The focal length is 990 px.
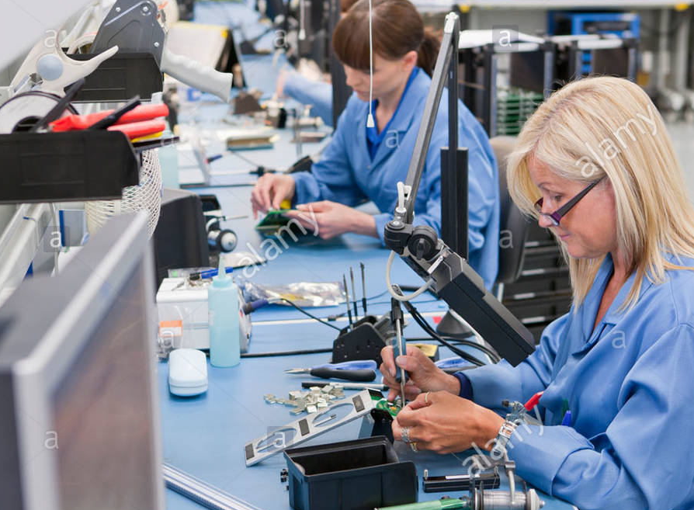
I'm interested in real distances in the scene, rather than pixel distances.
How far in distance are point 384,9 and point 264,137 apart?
3.81ft

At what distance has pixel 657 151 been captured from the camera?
1.34 metres

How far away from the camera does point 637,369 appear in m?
1.27

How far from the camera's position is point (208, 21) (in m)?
5.52

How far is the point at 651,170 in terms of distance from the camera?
133 centimetres

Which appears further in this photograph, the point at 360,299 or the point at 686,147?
the point at 686,147

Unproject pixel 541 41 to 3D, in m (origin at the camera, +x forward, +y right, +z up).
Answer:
(3.19, 0.63, 0.69)

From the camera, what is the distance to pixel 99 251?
0.67 metres

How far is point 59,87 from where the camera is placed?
42.9 inches

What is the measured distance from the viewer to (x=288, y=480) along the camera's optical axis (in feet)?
4.49

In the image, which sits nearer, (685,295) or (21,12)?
(21,12)

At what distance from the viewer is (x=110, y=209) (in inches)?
60.6

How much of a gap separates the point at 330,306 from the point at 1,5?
56.0 inches

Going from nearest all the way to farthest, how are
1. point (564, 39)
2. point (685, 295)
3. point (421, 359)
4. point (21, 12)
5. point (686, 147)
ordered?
point (21, 12) < point (685, 295) < point (421, 359) < point (564, 39) < point (686, 147)

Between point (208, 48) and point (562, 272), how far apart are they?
1.74 m

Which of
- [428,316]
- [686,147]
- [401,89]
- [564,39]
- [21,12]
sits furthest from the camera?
[686,147]

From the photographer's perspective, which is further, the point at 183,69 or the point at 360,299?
the point at 360,299

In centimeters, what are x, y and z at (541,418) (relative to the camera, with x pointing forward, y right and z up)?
(158, 31, -26)

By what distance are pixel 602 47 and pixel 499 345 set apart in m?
2.29

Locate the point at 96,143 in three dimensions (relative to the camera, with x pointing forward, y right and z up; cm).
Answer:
(78, -19, 9)

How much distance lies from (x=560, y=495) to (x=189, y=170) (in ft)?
6.87

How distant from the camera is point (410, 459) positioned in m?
1.45

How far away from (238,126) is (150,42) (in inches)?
96.9
